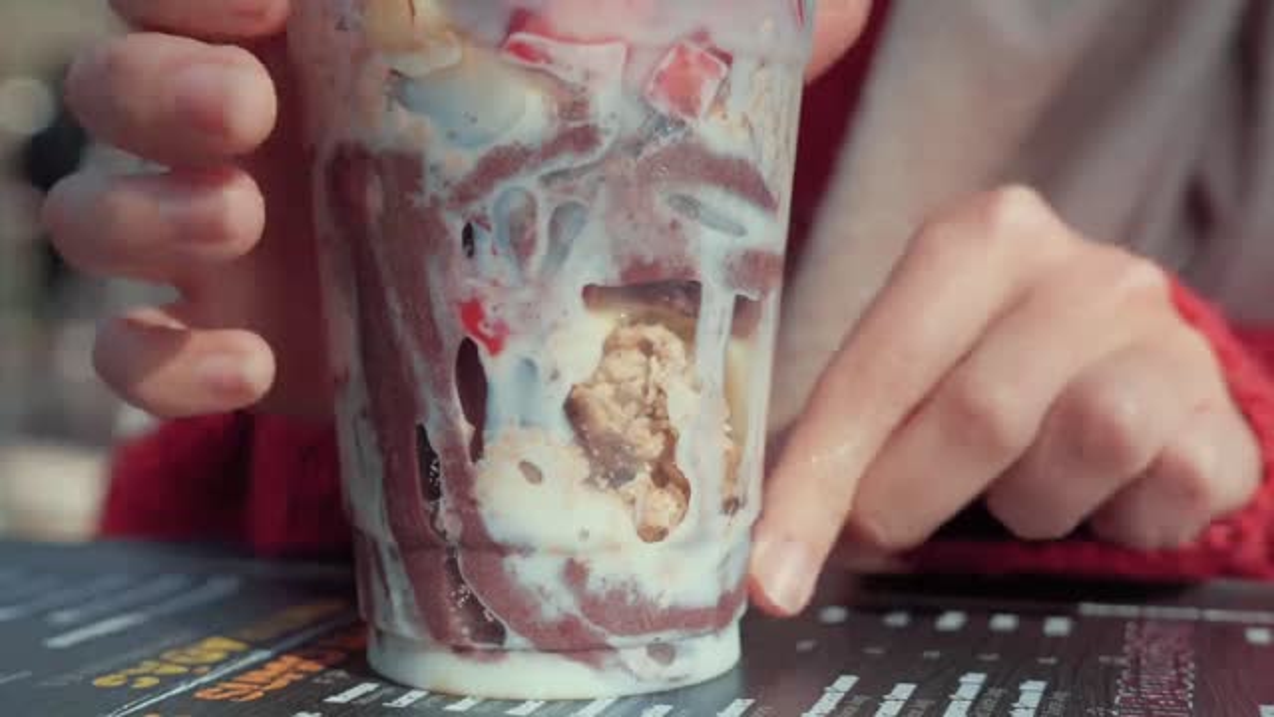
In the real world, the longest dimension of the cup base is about two inches.
